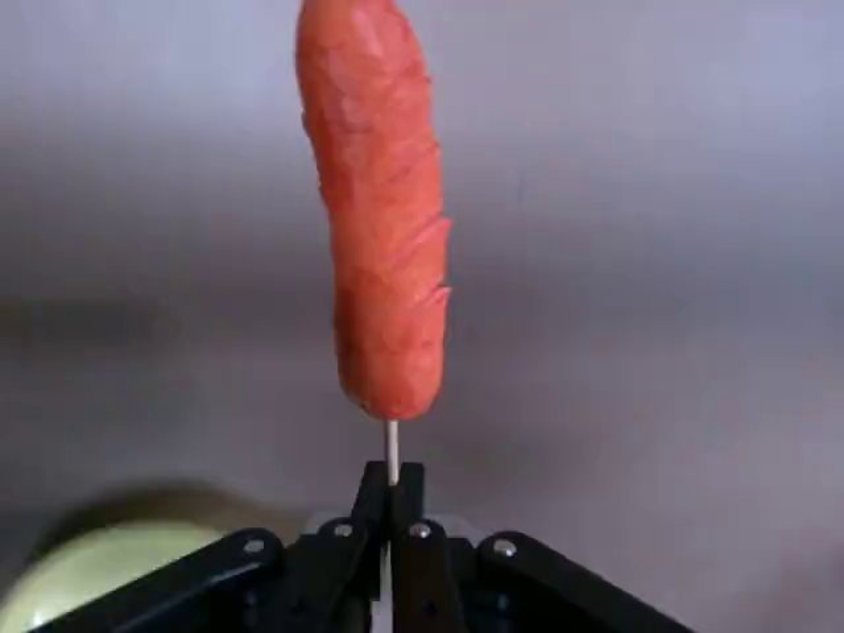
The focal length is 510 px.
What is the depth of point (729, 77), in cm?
30.4
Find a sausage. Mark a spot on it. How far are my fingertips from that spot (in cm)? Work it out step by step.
Where the fingertips would meet: pixel (397, 489), depth ≈ 15.6 cm
Sausage: pixel (383, 224), depth ≈ 10.8 cm
Ahead = object depth - fingertip depth = 10.8 - 15.6 = -4.8 cm
Right of the fingertips ≈ 0.0 cm
Down from the fingertips ≈ -7.2 cm
Straight-line distance = √(ahead² + right² + down²) = √((-4.8)² + 0.0² + (-7.2)²) = 8.7 cm
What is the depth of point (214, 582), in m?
0.092
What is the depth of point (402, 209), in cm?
10.8
